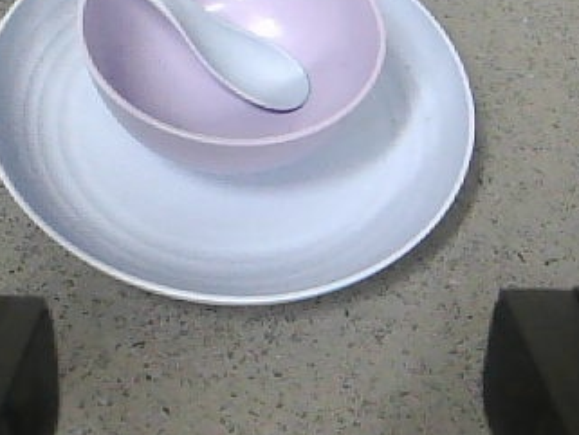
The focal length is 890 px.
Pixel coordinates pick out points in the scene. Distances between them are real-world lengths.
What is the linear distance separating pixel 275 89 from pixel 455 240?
10.9cm

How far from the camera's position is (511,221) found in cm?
41.8

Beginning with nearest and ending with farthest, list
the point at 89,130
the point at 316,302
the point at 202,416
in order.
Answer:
the point at 202,416 → the point at 316,302 → the point at 89,130

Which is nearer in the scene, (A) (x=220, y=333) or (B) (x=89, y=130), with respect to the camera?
(A) (x=220, y=333)

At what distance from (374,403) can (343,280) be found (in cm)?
4.8

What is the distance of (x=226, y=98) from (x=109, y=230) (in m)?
0.088

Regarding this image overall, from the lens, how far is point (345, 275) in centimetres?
37.1

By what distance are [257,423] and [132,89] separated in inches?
6.22

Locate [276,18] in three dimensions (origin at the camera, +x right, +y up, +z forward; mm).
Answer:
(-6, 98, 437)

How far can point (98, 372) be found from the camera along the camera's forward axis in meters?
0.353

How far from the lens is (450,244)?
1.334ft

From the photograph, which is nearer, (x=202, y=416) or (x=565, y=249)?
(x=202, y=416)

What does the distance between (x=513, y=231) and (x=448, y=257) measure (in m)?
0.036

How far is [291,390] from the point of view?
359 mm

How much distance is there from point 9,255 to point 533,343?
30.8cm

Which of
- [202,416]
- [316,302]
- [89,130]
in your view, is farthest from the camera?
[89,130]

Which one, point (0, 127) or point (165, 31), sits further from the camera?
point (165, 31)

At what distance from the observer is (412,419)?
0.359m

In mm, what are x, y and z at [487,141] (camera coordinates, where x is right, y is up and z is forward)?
(98, 38, 445)

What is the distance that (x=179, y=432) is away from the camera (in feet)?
1.128

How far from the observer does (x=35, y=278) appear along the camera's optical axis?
372 millimetres

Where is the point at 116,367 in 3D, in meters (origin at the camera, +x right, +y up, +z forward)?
(-0.067, -0.057, 0.355)

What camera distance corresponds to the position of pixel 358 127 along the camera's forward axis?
1.401 ft
